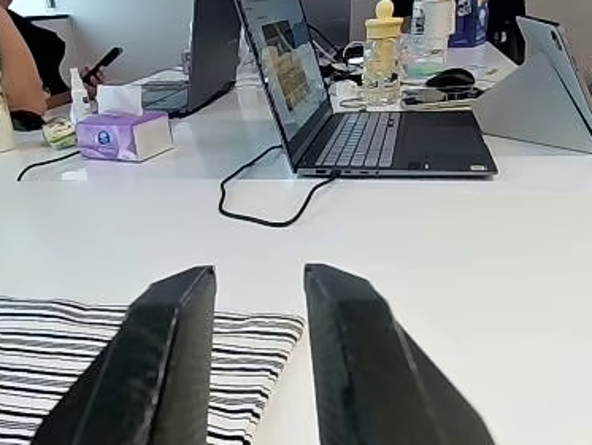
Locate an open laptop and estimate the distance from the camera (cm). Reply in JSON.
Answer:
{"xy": [364, 140], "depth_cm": 73.6}

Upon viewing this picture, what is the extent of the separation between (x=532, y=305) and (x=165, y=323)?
0.357 m

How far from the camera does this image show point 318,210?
53.7 cm

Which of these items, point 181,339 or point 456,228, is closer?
point 181,339

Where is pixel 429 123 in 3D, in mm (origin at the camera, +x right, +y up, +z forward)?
(214, 159, 802)

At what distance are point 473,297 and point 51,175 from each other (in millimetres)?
612

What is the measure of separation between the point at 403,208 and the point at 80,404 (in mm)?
496

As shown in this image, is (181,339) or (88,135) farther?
(88,135)

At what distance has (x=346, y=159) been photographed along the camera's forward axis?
65.1 centimetres

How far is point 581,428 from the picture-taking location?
0.265 meters

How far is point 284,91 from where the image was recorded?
66.4cm

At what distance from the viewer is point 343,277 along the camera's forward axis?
86 millimetres

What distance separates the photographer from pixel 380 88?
3.304 ft

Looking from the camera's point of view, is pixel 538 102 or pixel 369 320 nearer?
pixel 369 320

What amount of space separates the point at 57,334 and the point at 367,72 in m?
0.827

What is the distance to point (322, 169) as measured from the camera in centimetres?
63.3

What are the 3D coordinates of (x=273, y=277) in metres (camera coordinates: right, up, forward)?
(-0.019, -0.048, 0.413)

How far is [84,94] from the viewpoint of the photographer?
0.970 meters
